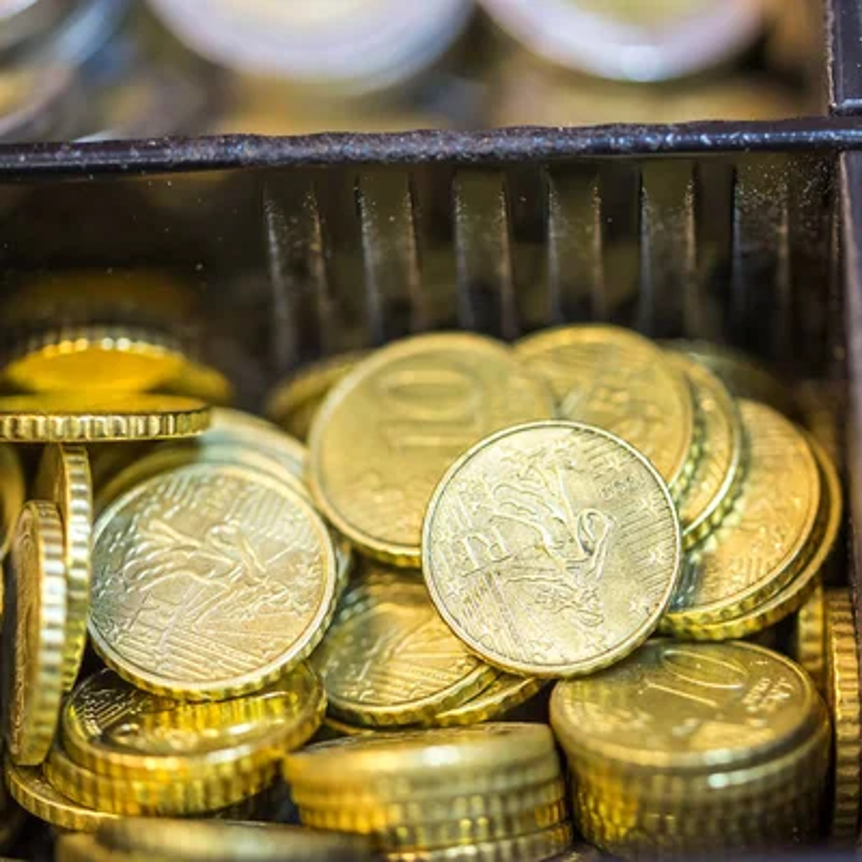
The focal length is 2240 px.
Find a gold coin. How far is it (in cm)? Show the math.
Pixel: (688, 707)
Edge pixels: (552, 716), (819, 699)
Size in pixels = √((819 - 552)² + (716 - 699)²) = 268 px
Physical size ≈ 1.9 cm
Distance from the camera = focal length · physical size / size in pixels = 2240 · 1.9 / 268 = 15.9 cm
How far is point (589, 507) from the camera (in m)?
0.164
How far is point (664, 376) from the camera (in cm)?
17.5
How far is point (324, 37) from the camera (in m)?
0.200
